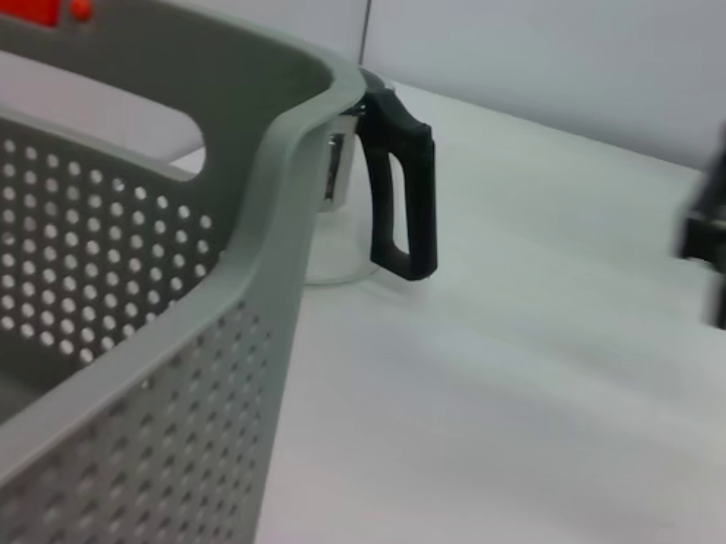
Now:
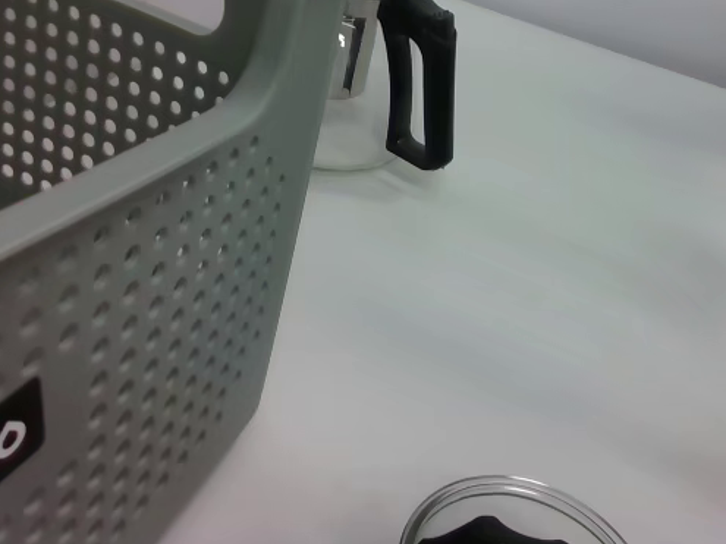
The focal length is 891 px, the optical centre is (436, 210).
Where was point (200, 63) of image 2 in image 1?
[181, 208]
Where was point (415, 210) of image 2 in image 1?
[403, 321]
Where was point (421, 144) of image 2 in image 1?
[405, 255]
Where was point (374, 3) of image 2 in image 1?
[352, 119]
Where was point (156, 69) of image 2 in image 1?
[138, 214]
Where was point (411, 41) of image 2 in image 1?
[390, 155]
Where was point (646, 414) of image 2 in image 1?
[648, 532]
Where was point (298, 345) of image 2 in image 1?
[289, 481]
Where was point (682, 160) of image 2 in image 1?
[665, 249]
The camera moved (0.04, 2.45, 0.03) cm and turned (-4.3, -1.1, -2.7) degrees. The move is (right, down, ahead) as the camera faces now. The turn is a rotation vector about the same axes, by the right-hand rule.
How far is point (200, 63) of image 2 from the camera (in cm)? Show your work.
Match in image 1: (181, 208)
Lens distortion: small
With the camera's turn undone = (181, 208) rotated by (4.3, 1.1, 2.7) degrees = (201, 130)
Disparity in y = 130 - 63 = 67 px
Pixels from centre = 130 - 210 = -80 px
Depth = (focal length * move down - pixels from centre * move ahead) / disparity = (891 * 2.45 - (-80) * 0.03) / 67 = (2182.95 - (-2.4)) / 67 = 2185.35 / 67 = 32.6 cm
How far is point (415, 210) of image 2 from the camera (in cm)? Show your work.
Match in image 1: (403, 321)
Lens distortion: small
With the camera's turn undone = (403, 321) rotated by (4.3, 1.1, 2.7) degrees = (417, 252)
Disparity in y = 252 - 210 = 42 px
Pixels from centre = 252 - 210 = 42 px
Depth = (focal length * move down - pixels from centre * move ahead) / disparity = (891 * 2.45 - 42 * 0.03) / 42 = (2182.95 - 1.26) / 42 = 2181.69 / 42 = 51.9 cm
